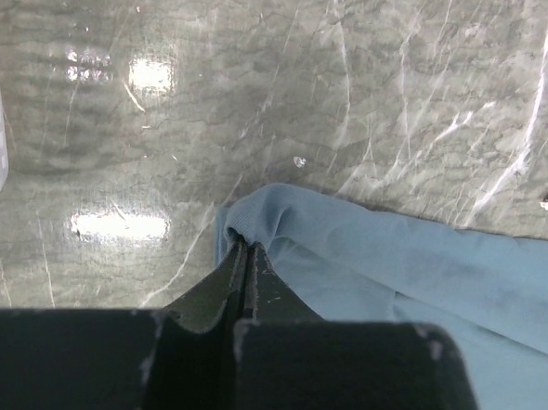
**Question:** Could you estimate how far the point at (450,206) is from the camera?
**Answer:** Roughly 234 millimetres.

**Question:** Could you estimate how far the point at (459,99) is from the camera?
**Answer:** Roughly 213 millimetres.

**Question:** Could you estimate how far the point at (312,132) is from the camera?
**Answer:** Roughly 203 millimetres.

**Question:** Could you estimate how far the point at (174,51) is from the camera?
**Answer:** Roughly 177 millimetres.

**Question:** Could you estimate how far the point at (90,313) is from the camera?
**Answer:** Roughly 34 millimetres.

